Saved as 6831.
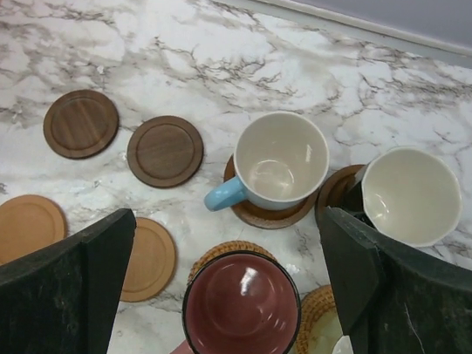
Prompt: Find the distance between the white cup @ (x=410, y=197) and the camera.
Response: 306 millimeters

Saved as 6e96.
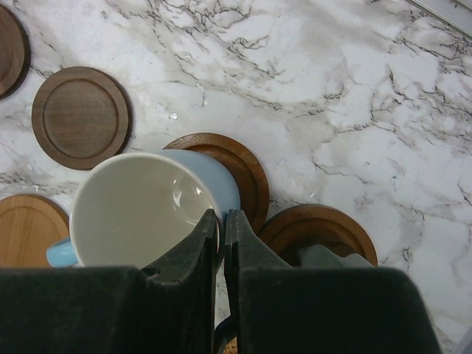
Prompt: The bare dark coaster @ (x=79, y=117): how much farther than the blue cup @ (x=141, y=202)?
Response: 65 millimeters

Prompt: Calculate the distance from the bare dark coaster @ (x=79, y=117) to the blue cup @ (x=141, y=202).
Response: 121 millimeters

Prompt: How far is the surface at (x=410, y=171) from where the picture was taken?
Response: 248 millimeters

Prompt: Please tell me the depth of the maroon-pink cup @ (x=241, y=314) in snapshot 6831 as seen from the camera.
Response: 355 millimeters

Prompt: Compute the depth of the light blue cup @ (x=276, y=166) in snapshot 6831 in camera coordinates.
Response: 399 millimeters

